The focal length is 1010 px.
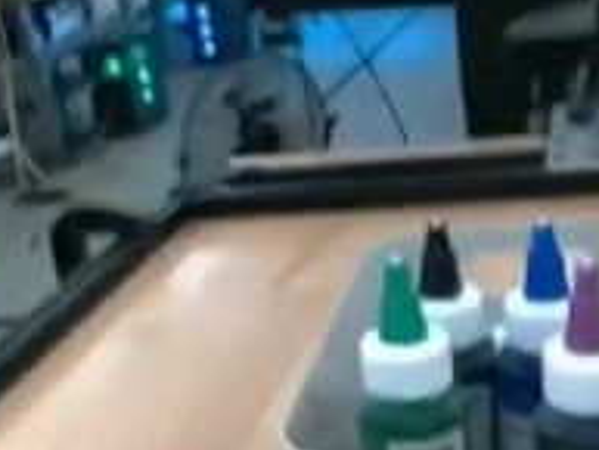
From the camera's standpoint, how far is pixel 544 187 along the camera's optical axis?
74.2 cm

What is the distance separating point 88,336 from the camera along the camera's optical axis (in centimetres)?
62.7

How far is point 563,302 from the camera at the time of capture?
0.319 meters

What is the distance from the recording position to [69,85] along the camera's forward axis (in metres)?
4.571

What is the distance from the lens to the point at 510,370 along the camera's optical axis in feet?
1.040

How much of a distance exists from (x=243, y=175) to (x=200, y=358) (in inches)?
12.49

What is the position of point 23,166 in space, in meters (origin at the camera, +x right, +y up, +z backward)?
(-1.168, 0.239, -4.329)

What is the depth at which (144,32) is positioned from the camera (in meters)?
4.761

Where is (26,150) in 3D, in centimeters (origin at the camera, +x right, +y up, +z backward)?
(-118.4, 31.2, -444.6)

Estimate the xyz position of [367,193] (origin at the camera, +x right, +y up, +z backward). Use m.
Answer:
(0.052, 0.022, -0.783)

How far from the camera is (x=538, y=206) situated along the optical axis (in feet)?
2.393

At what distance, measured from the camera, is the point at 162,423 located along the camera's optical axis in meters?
0.502

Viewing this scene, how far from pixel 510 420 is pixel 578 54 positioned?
862 millimetres

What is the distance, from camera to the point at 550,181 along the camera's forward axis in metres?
0.741
